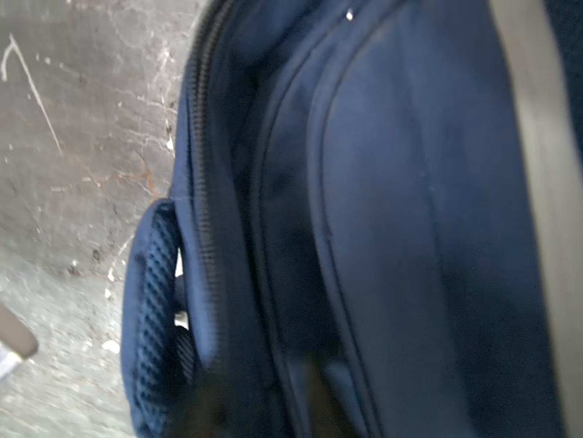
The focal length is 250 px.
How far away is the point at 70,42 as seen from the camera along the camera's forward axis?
12.9cm

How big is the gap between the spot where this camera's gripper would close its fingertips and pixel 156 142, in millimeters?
122

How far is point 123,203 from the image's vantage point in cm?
14.4

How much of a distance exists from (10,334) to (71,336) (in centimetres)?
12.3

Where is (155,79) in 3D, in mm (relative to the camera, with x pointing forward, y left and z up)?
(130, 76, 73)

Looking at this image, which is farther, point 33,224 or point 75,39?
point 33,224

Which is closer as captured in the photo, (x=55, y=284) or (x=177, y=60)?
(x=177, y=60)

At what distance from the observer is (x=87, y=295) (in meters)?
0.158

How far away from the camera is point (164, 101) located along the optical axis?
131 millimetres

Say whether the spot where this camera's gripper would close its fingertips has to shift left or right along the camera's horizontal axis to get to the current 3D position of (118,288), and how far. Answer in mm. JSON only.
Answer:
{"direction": "left", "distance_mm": 106}

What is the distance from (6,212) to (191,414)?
204 mm

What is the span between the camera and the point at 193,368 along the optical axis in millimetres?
79

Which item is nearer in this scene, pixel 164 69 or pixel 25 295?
pixel 164 69

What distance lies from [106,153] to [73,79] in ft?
0.144

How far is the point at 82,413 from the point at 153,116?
22.2 cm

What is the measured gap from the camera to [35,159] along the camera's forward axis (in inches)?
5.63

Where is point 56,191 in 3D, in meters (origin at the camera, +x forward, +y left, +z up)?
(0.146, 0.155, 0.017)

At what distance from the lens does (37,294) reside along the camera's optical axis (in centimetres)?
16.1

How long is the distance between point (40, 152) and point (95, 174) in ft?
0.138

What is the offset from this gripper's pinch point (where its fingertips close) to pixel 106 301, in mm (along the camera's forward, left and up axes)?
(63, 117, -3)

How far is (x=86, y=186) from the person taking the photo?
0.144 meters

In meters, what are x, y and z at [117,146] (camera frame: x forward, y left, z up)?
(0.138, 0.105, 0.041)

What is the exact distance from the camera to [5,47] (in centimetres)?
13.2

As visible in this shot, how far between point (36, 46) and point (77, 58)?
2.8 cm

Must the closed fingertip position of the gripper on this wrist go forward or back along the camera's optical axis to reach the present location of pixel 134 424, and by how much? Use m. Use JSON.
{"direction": "back", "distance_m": 0.026}
